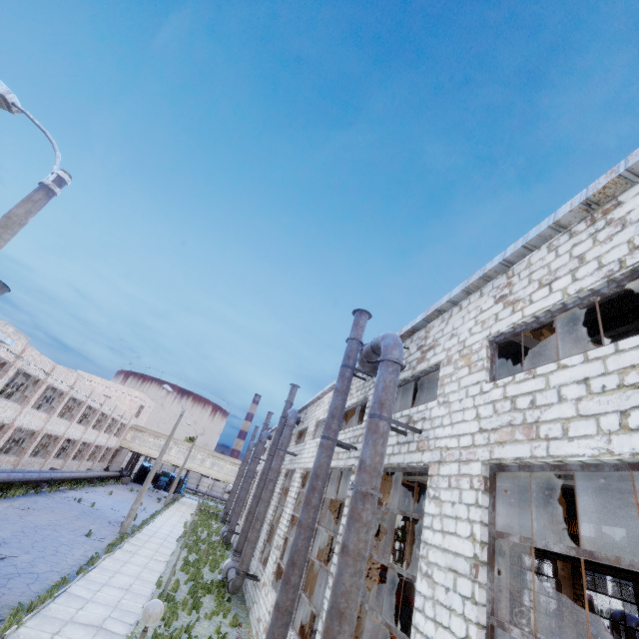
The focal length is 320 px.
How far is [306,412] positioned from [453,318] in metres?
15.8

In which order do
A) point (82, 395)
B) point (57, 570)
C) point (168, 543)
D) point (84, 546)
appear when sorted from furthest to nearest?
point (82, 395) > point (168, 543) > point (84, 546) > point (57, 570)

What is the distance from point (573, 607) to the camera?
1892cm

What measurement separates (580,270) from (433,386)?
25.7 ft

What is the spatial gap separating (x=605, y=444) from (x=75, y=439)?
44.0 m

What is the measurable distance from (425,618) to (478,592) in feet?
4.56

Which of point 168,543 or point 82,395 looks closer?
point 168,543

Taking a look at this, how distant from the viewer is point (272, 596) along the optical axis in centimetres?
1362

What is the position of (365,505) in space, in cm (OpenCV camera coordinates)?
(99, 397, 681)

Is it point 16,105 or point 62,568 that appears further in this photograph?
point 62,568

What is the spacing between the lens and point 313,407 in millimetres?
20812

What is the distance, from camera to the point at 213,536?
31906mm

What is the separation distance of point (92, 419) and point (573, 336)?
43755 mm

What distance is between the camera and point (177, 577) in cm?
1770

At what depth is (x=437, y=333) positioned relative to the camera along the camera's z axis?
895cm

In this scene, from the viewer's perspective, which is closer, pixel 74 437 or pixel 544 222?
pixel 544 222

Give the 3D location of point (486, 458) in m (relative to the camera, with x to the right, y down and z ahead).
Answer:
(2.91, 2.42, 5.56)

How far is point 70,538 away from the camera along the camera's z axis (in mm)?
18078

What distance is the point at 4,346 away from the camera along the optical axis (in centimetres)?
1986

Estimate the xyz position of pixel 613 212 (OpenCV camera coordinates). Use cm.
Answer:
(468, -171, 509)

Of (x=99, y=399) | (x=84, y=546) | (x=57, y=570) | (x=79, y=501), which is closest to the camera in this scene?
(x=57, y=570)

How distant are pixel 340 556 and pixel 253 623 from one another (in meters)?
12.8

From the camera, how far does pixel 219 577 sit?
65.4ft
